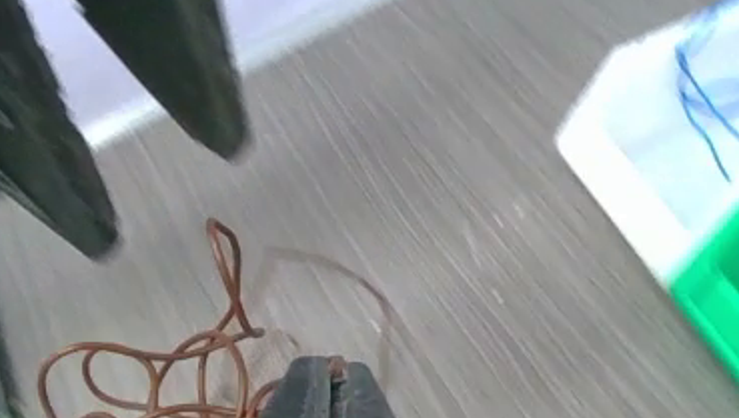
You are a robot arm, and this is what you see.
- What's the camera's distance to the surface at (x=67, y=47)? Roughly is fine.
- approx. 71 cm
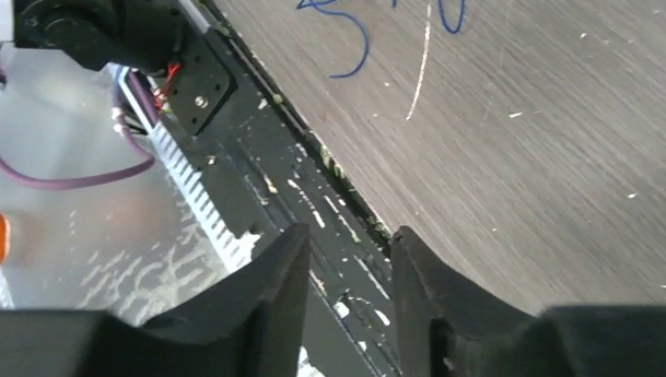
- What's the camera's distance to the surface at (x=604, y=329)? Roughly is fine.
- approx. 3 cm
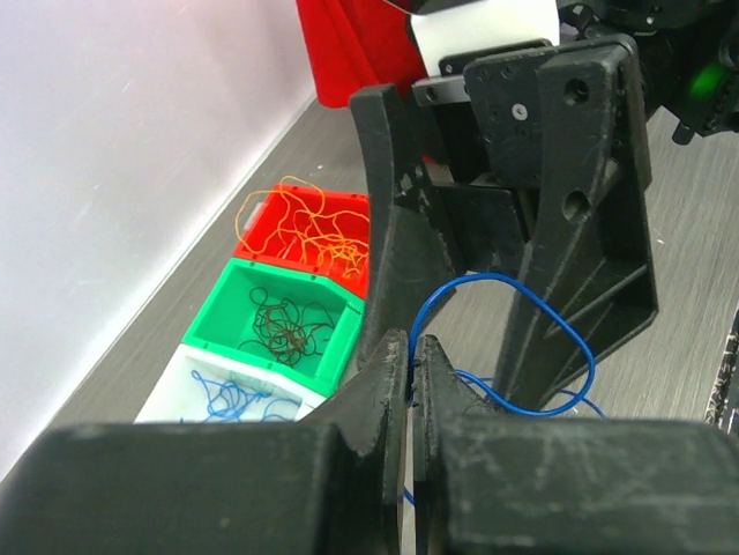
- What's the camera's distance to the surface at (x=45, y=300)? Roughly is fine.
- approx. 65 cm
